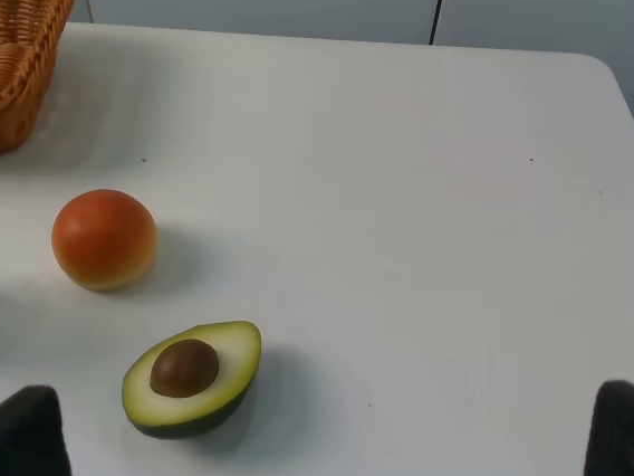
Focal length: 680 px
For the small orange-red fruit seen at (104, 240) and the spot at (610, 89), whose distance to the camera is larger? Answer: The spot at (610, 89)
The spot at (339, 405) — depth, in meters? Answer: About 0.41 m
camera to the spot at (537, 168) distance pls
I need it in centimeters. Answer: About 57 cm
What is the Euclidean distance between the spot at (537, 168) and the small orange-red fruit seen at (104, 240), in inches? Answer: About 14 in
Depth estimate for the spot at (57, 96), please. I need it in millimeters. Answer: About 574 mm
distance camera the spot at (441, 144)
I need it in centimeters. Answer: About 58 cm
